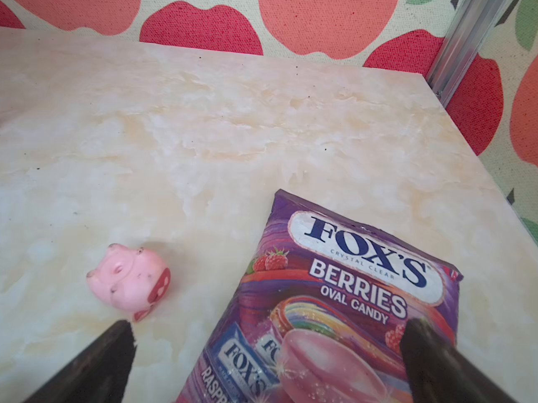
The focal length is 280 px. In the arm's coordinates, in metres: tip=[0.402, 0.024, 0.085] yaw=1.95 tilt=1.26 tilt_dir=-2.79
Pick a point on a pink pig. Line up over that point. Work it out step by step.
Pink pig: pixel (129, 281)
Where the gripper would land: (254, 370)
Offset right in the image ≈ -0.068 m
Offset up in the image ≈ 0.036 m
Image right, in the arm's axes = (cos(yaw), sin(yaw)) = (cos(1.95), sin(1.95)) = (-0.370, 0.929)
Image up, in the arm's axes = (-sin(yaw), cos(yaw)) = (-0.929, -0.370)
Move = offset right * image right + offset up * image up = -0.068 * (-0.370, 0.929) + 0.036 * (-0.929, -0.370) = (-0.008, -0.076) m
Target = tip + move = (0.402, 0.024) + (-0.008, -0.076) = (0.394, -0.052) m
Length of the move = sqrt((-0.008)^2 + (-0.076)^2) = 0.076 m
Lined up already (within 0.02 m)? 0.076 >= 0.02, so no
